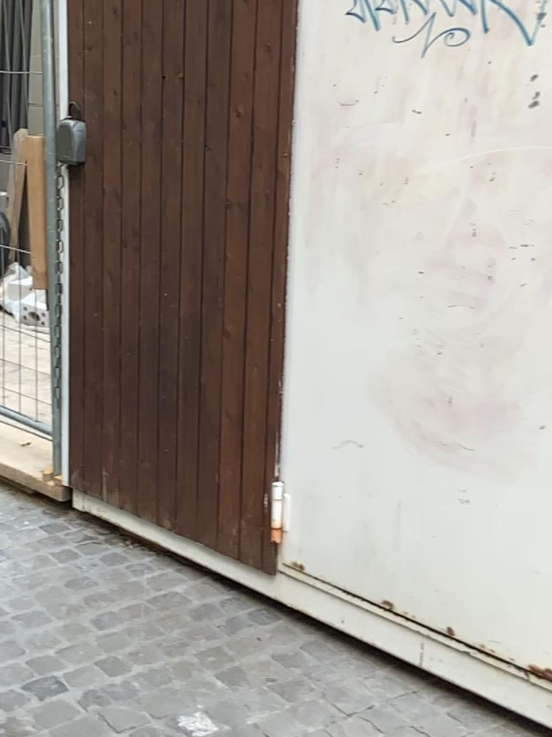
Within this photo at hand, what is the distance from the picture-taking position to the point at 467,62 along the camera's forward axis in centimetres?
247

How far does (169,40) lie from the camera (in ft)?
10.1

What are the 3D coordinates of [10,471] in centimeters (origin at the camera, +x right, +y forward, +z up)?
(-96, 406, -37)

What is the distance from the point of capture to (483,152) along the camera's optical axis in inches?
97.8

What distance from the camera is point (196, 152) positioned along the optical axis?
10.1 ft

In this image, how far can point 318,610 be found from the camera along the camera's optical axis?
304cm

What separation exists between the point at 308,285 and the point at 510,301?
59cm

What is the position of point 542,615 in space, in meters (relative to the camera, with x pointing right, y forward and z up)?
(0.59, 2.59, -0.55)

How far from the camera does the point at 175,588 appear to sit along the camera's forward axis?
3345 mm

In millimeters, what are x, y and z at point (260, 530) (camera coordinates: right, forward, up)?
(-44, 3149, -446)

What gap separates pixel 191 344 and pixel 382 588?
2.84 feet

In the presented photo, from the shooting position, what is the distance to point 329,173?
2791 millimetres

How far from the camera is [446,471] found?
2698 mm

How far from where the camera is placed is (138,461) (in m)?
3.50
